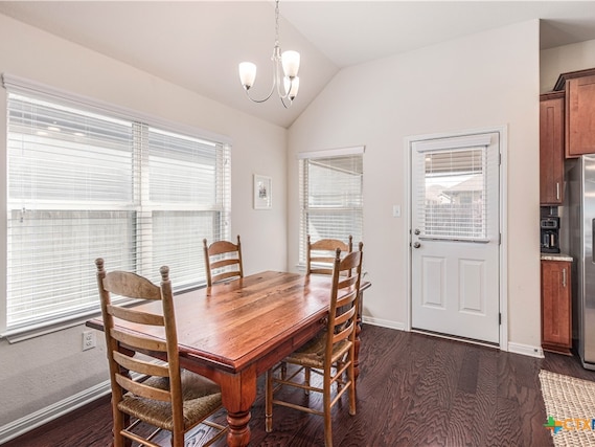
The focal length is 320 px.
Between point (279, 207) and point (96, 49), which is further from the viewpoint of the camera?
point (279, 207)

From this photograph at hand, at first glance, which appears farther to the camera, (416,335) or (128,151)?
(416,335)

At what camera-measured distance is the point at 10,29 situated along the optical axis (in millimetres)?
1873

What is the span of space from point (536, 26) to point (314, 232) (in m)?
3.00

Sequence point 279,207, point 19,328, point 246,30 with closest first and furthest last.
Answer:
1. point 19,328
2. point 246,30
3. point 279,207

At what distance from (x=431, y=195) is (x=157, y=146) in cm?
270

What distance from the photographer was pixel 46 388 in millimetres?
2011

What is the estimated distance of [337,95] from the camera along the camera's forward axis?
389 centimetres

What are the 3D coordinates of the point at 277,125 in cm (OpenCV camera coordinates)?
(-26, -126, 415)

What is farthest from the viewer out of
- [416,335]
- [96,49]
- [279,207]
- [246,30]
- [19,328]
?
[279,207]

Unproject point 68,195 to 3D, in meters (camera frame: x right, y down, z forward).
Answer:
(-1.54, -0.19, 2.18)

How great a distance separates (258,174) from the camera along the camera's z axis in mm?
3844

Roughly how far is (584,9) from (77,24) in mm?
3847

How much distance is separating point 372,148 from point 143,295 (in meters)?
3.05

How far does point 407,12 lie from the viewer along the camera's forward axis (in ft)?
9.11

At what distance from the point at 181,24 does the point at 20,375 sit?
2546mm

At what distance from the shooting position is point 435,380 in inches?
97.2

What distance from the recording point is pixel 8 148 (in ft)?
6.25

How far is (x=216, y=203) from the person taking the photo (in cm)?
337

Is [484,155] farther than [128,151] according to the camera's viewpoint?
Yes

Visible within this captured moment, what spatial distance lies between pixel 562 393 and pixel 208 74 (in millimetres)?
3748

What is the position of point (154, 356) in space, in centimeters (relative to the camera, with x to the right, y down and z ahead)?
(-61, 57, 139)

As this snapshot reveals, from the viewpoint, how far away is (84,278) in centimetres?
228
